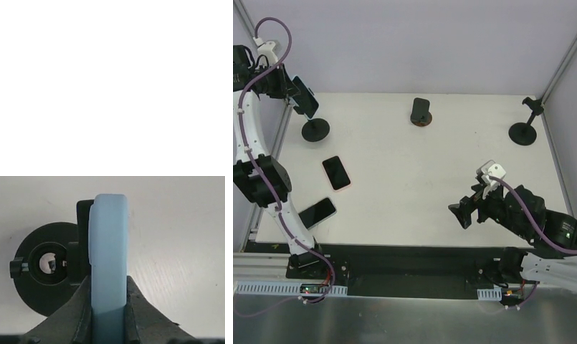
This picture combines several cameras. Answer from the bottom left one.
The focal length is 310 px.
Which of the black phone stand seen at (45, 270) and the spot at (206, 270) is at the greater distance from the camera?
spot at (206, 270)
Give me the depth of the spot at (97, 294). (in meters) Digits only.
0.11
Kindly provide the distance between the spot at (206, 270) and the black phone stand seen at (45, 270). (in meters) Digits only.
0.25
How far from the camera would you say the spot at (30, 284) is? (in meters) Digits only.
0.36
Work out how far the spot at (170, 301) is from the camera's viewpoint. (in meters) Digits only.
0.46
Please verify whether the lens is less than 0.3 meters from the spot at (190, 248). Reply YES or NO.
NO
